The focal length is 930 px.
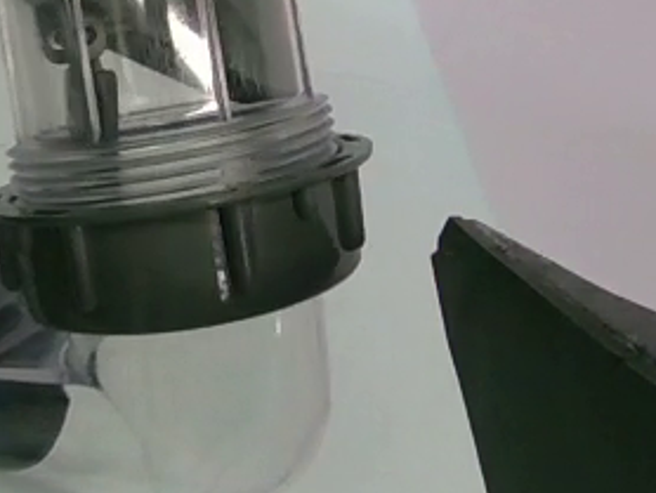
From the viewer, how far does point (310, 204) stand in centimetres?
14.2

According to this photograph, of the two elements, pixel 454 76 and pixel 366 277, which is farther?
pixel 454 76

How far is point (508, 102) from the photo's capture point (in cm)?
77.7

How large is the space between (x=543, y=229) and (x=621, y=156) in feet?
0.28

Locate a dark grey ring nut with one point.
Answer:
(178, 232)

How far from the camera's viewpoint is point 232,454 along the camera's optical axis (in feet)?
0.53

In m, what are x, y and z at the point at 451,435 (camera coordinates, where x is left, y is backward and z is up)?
(-0.077, -0.638, -0.120)

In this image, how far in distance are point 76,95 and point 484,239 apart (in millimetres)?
64

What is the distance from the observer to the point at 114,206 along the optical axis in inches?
5.21

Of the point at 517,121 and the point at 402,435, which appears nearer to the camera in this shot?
the point at 402,435

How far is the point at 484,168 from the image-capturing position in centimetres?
79.4

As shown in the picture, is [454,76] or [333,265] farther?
[454,76]

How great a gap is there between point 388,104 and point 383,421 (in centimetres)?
24.6

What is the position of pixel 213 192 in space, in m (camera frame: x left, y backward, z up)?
(0.016, -0.131, 0.008)

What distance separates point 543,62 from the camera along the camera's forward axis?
0.76 m

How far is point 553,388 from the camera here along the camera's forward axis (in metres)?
0.11

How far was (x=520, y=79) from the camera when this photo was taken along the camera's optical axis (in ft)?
2.52
